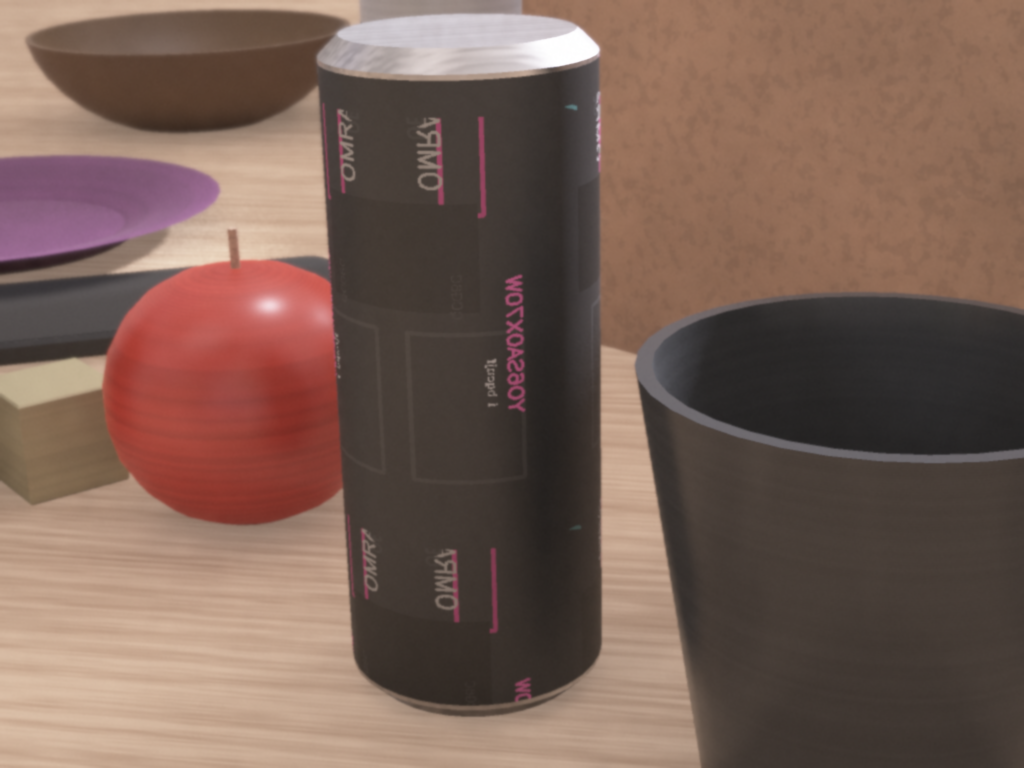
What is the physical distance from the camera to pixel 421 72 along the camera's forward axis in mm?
291

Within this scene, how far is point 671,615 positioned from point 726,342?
0.277 ft

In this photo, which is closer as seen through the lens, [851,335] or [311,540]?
[851,335]

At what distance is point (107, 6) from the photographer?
4.779ft

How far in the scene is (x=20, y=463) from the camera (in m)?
0.442

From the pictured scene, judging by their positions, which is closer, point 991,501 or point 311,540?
point 991,501

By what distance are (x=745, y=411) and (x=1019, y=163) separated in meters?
0.156

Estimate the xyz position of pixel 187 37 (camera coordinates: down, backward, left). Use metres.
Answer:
(-0.210, -1.014, 0.196)

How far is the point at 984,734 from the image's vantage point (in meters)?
0.273

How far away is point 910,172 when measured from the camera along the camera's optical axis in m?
0.460

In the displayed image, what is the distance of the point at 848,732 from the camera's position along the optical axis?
0.273m

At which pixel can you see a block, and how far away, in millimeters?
(55, 432), 441 millimeters

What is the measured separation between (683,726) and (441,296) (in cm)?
10.1

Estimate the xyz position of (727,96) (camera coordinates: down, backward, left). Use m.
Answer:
(-0.085, -0.496, -0.064)

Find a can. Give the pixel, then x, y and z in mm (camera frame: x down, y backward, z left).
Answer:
(467, 353), at (-6, -308, 8)

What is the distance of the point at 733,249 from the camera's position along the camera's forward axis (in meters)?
0.509

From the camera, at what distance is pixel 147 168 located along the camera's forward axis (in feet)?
2.512

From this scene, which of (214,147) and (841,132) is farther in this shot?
(214,147)

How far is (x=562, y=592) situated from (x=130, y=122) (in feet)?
2.087
